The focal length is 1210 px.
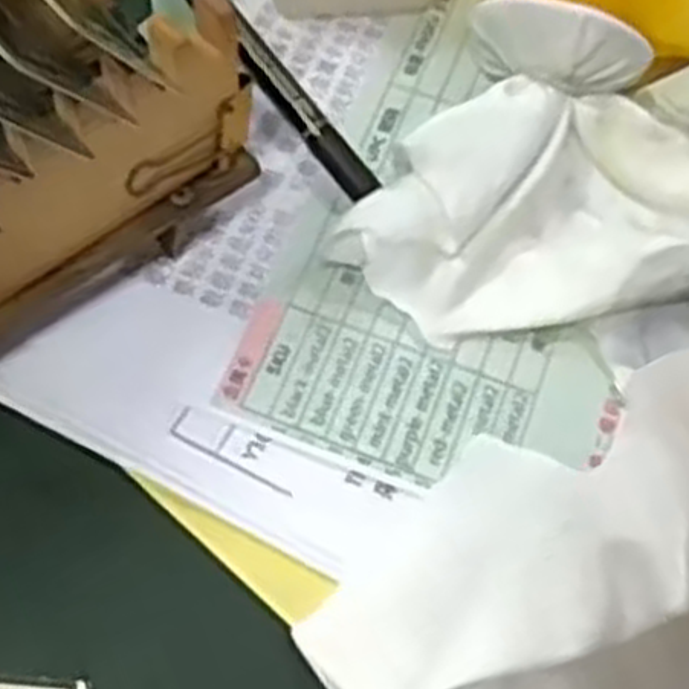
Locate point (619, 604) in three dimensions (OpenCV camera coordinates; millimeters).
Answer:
(56, 53, 259)

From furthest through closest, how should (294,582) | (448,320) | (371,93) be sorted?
(371,93) > (448,320) > (294,582)

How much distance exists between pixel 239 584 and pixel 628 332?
12.5cm

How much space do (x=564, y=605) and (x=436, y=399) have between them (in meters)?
0.08

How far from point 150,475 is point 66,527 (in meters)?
0.03

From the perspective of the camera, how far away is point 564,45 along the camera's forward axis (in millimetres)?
338

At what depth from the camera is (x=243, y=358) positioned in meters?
0.33

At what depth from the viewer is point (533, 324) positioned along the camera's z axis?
0.33m

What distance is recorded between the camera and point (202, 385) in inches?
12.68

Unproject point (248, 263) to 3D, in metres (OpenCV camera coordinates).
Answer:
(-0.027, -0.023, 0.342)

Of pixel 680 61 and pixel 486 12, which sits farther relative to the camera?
pixel 680 61

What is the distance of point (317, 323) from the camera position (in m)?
0.33

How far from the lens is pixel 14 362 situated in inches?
12.70

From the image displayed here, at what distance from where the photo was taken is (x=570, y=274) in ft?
1.09

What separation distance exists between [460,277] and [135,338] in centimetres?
9.1

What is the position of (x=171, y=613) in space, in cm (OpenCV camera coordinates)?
(-4.2, 6.5, 29.8)

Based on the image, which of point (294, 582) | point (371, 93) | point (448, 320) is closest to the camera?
point (294, 582)

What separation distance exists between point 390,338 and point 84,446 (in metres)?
0.09

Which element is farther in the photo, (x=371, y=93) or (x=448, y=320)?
(x=371, y=93)

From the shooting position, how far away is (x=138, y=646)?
293mm

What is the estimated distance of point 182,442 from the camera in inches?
12.40

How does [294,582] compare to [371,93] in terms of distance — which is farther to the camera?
[371,93]

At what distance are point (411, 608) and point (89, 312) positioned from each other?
11.8 cm
